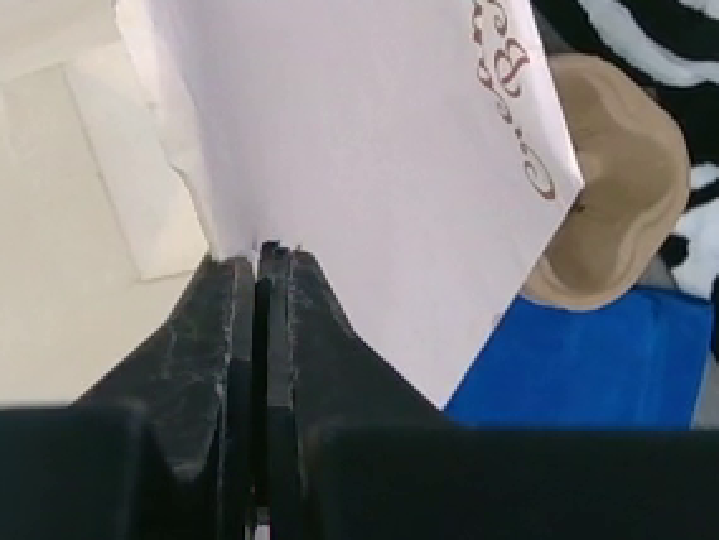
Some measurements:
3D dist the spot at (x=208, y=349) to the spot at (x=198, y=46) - 1.2 inches.
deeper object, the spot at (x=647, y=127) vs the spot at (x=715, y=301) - The spot at (x=715, y=301).
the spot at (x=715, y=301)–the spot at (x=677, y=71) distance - 5.3 inches.
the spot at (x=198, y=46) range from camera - 3.9 inches.
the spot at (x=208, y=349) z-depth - 3.9 inches.
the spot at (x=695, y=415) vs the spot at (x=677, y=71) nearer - The spot at (x=677, y=71).
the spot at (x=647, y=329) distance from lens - 21.1 inches.
